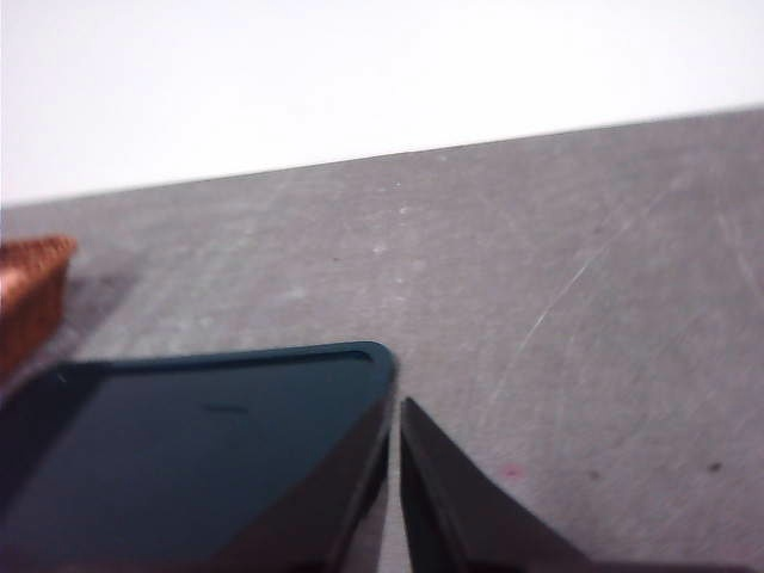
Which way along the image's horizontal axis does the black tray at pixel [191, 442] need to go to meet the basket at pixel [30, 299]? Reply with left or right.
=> left
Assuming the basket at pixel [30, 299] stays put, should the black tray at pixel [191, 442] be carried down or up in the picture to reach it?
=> up
